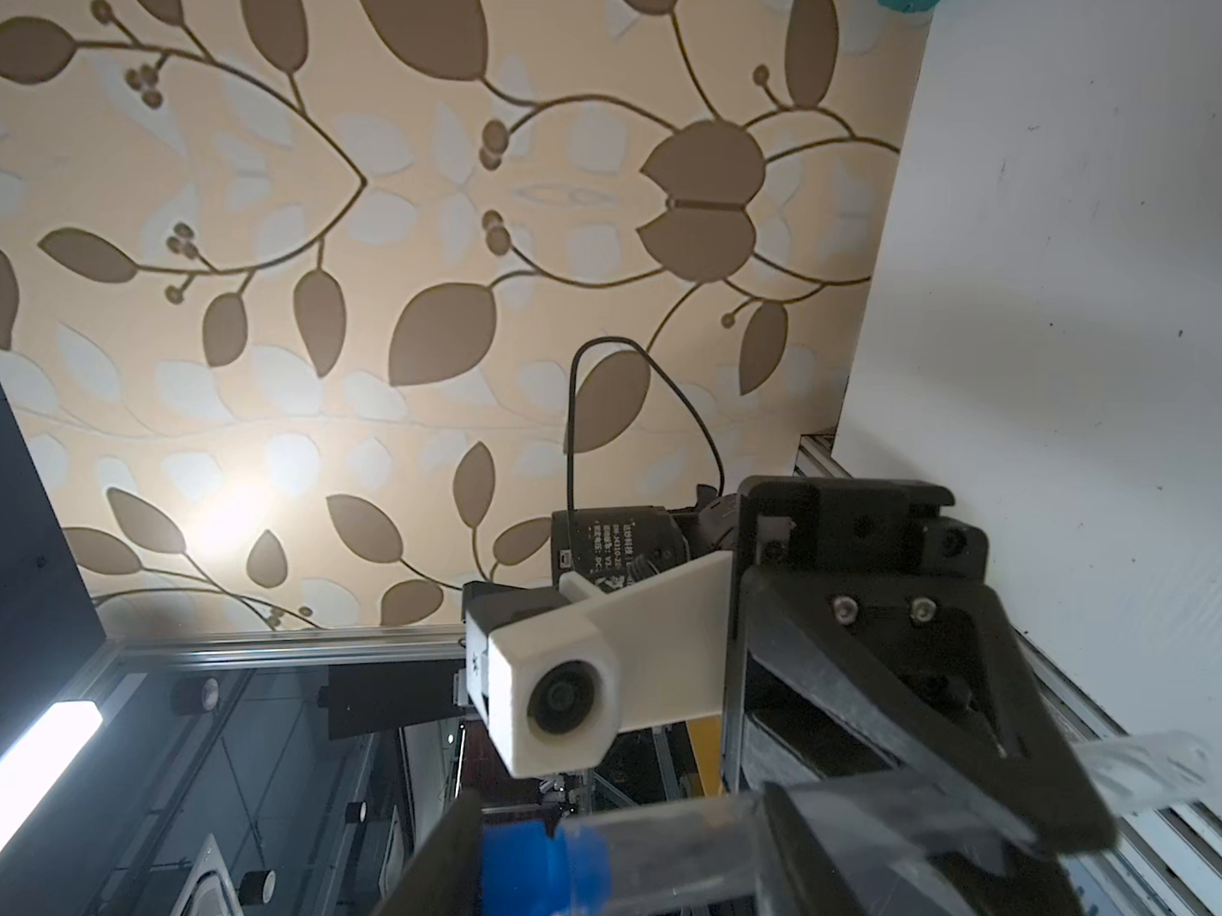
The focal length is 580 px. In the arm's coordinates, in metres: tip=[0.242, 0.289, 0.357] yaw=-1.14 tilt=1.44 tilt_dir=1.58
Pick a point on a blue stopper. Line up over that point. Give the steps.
Blue stopper: at (536, 881)
Where the gripper would land: (650, 820)
Error right in the image ≈ 0.001 m
Error up in the image ≈ -0.007 m
Image right, in the arm's axes = (cos(yaw), sin(yaw)) = (cos(-1.14), sin(-1.14)) = (0.418, -0.909)
Image up, in the arm's axes = (-sin(yaw), cos(yaw)) = (0.909, 0.418)
Move = error right × image right + error up × image up = 0.001 × (0.418, -0.909) + (-0.007) × (0.909, 0.418) = (-0.006, -0.004) m
New position = tip + move = (0.242, 0.289) + (-0.006, -0.004) = (0.236, 0.285) m
Length of the move = √((-0.006)² + (-0.004)²) = 0.007 m
Lined up already (within 0.02 m)? 0.007 < 0.02, so yes
